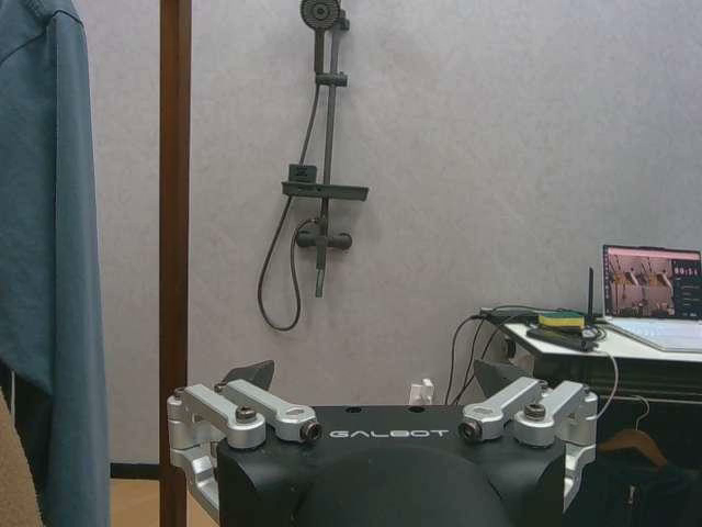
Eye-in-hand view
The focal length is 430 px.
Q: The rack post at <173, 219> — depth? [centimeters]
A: 76.4 cm.
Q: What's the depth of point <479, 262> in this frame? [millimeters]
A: 1564 mm.
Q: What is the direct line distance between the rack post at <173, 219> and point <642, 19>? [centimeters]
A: 166.9 cm.
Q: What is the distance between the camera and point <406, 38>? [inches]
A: 57.7 in.
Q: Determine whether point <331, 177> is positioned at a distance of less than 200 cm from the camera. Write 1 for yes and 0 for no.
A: 1
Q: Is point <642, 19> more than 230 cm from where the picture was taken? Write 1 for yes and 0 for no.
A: 0
